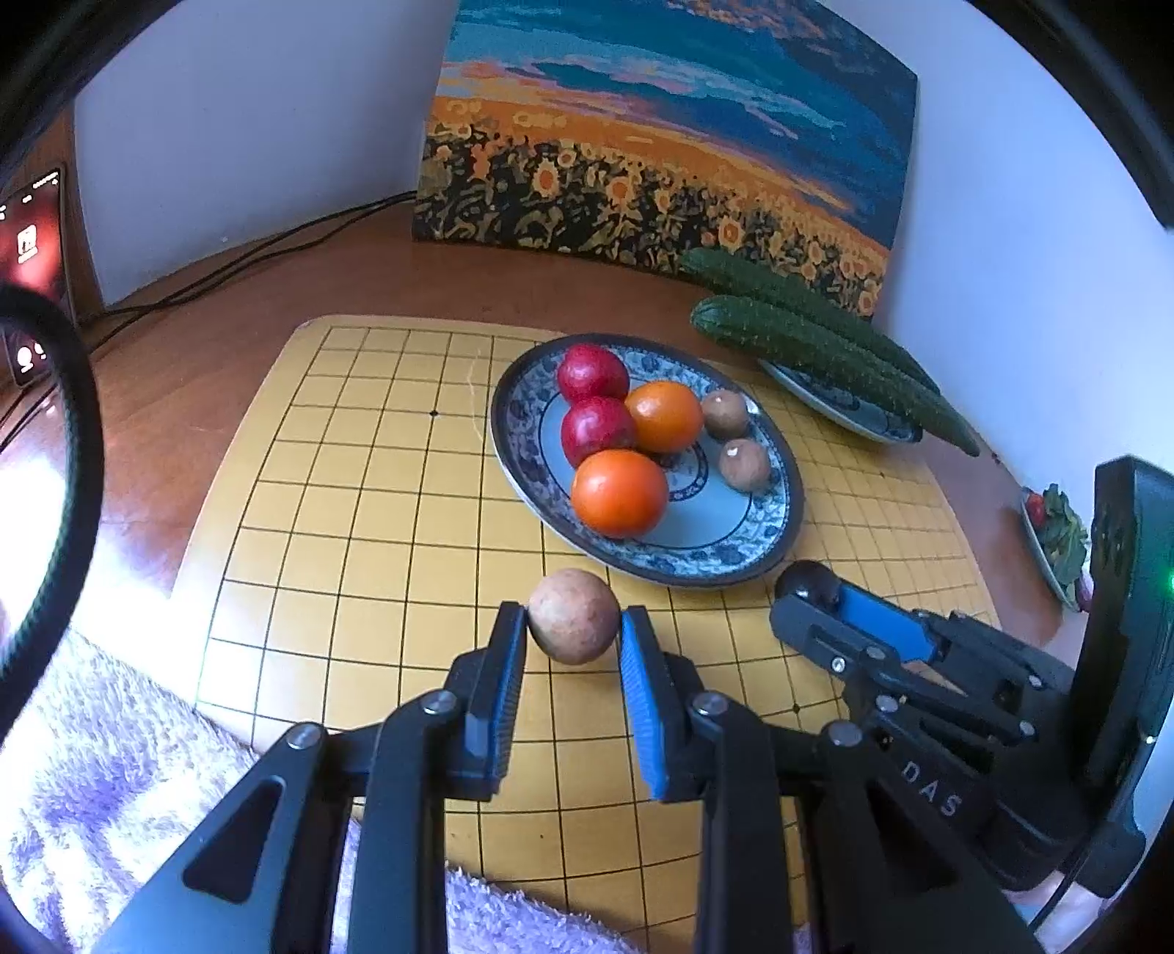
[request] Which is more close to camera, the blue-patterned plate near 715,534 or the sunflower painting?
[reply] The blue-patterned plate
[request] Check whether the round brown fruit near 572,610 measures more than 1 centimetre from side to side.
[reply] Yes
